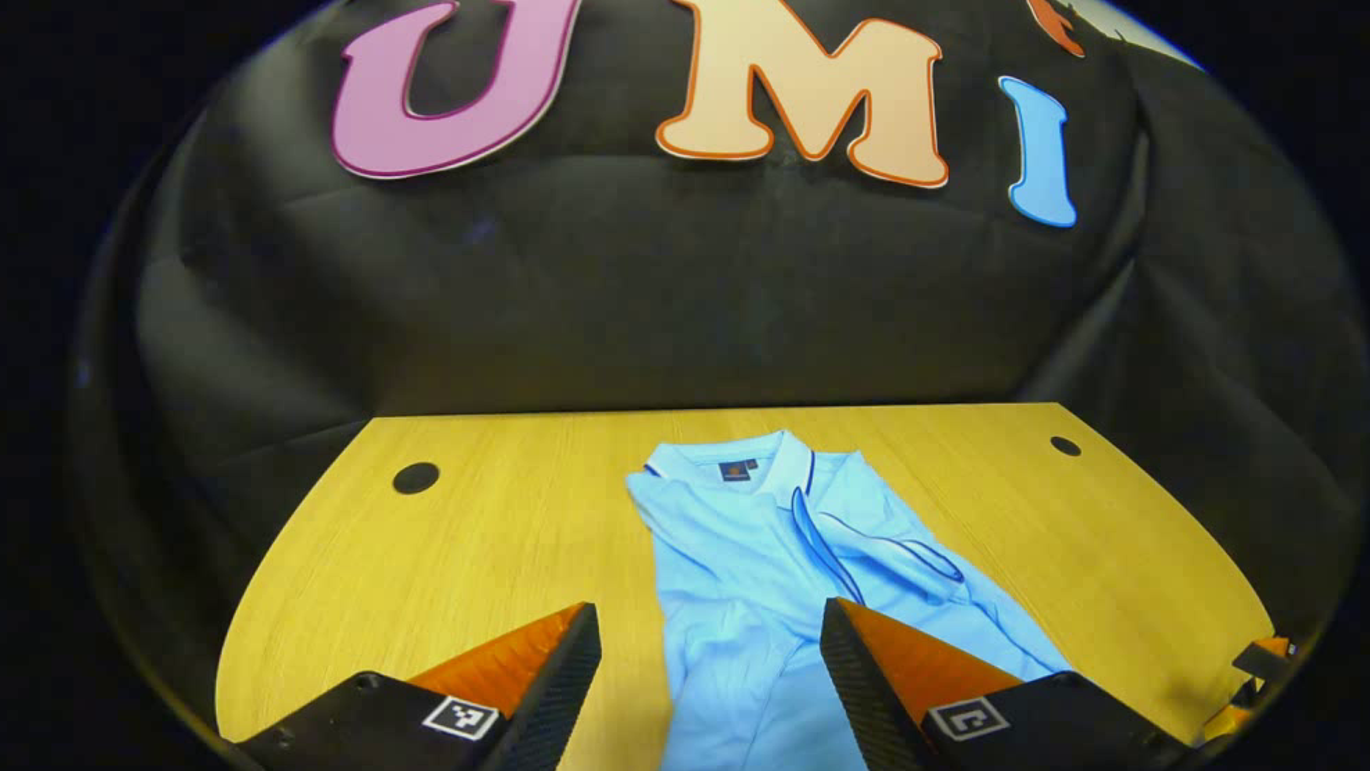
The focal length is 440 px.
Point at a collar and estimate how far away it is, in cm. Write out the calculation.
Position in the image: (682, 461)
Edge pixels: (679, 443), (811, 475)
Size in pixels = sqrt((811 - 679)^2 + (475 - 443)^2) = 136 px
Actual size: about 14.5 cm
Depth = focal length * actual size / size in pixels = 440 * 14.5 / 136 = 46.9 cm
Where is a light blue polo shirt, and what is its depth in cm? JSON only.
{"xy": [781, 523], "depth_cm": 37.0}
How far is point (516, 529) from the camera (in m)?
0.344
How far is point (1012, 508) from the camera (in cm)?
38.4
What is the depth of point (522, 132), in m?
0.309
